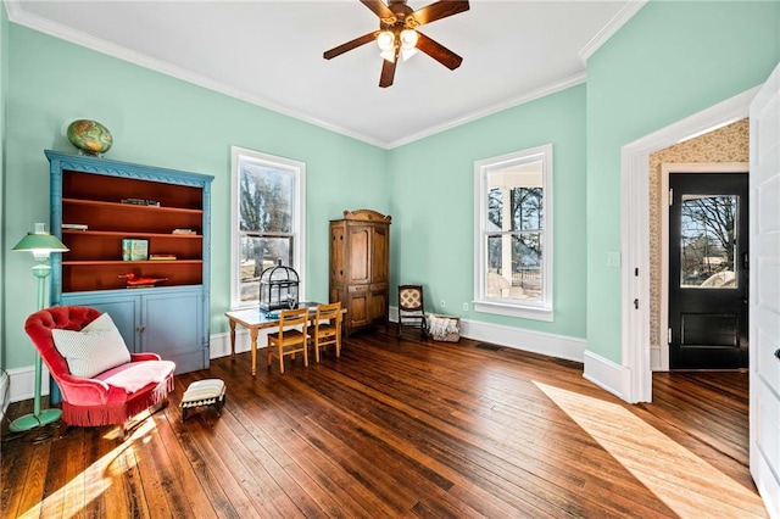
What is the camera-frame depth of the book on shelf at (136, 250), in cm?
318.8
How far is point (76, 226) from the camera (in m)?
2.815
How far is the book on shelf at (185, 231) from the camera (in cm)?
339.0
